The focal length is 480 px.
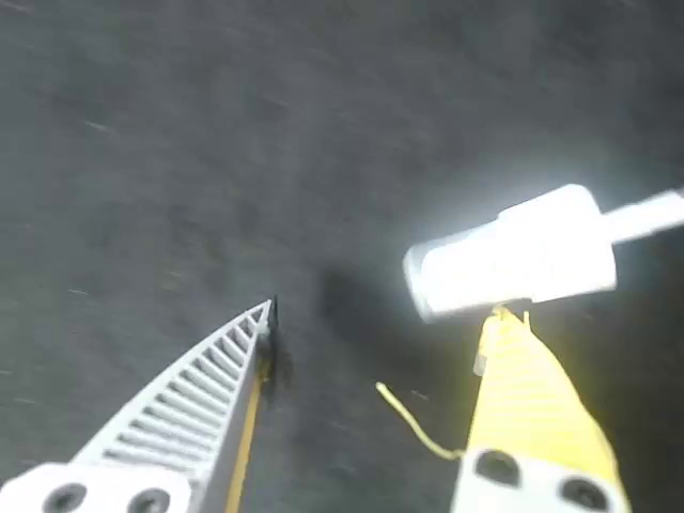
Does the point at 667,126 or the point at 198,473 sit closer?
the point at 198,473

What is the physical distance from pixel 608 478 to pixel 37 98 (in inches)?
6.82

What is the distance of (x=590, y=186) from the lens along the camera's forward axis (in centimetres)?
11.1

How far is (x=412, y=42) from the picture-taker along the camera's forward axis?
4.62 inches

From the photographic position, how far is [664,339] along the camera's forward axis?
11.1 cm

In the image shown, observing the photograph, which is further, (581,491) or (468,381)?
(468,381)

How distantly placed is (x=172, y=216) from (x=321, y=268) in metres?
0.047

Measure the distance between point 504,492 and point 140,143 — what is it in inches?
4.95

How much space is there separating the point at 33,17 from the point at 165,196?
7.0cm

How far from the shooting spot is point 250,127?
5.18 inches

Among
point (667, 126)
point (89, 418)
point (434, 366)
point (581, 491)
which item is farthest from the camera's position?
point (89, 418)

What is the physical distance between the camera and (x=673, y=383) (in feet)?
0.365

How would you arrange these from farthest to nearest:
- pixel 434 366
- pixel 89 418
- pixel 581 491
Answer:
1. pixel 89 418
2. pixel 434 366
3. pixel 581 491

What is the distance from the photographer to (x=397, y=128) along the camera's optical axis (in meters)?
0.121

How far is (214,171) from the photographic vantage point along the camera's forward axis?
0.136 m

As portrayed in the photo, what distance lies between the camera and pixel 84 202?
15.0cm

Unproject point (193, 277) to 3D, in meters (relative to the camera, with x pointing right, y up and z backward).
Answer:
(-0.040, -0.008, -0.142)

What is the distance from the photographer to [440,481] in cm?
12.8

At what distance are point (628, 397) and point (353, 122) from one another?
0.093 meters

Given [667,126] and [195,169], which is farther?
[195,169]

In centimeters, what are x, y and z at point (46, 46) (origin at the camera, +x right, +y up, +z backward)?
(-8.6, 6.1, -14.7)

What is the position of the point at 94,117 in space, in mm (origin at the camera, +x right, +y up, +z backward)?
(-70, 39, -145)

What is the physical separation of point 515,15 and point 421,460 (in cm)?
11.2
